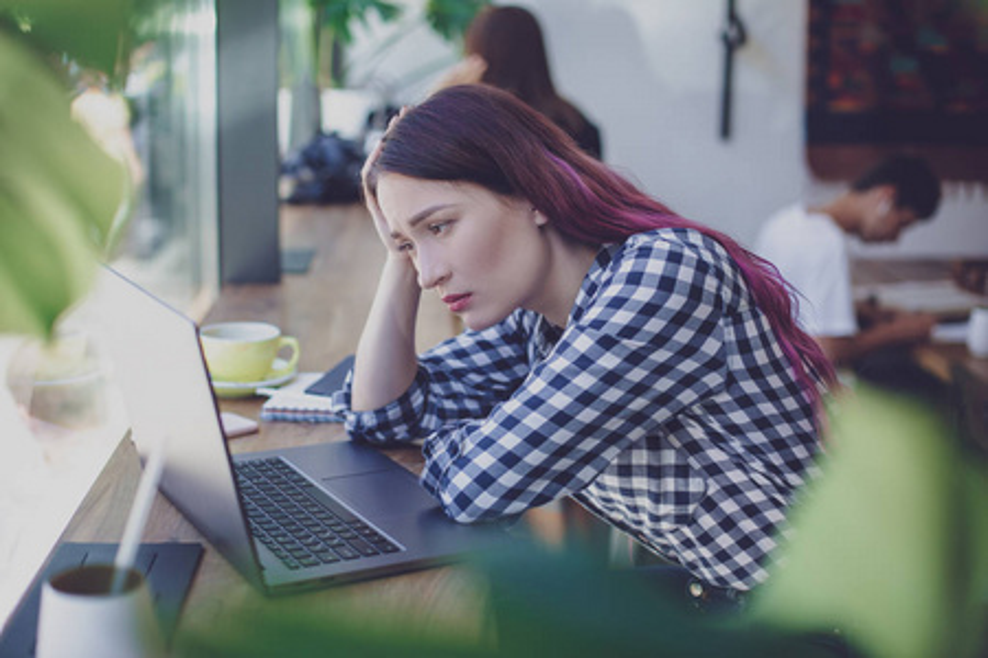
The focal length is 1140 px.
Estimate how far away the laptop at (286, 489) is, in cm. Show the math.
Opposite edges: (96, 283), (483, 544)
True span ≈ 41.4 cm
Span in the image = √((483 − 96)² + (544 − 283)²) = 467 px
Depth = focal length × true span ÷ span in the image = 1140 × 41.4 ÷ 467 = 101.1 cm
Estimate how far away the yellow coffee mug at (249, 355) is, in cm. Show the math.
Opposite edges: (203, 352), (299, 352)
True span ≈ 12.8 cm
Span in the image = 299 − 203 = 96 px
Depth = focal length × true span ÷ span in the image = 1140 × 12.8 ÷ 96 = 152.0 cm
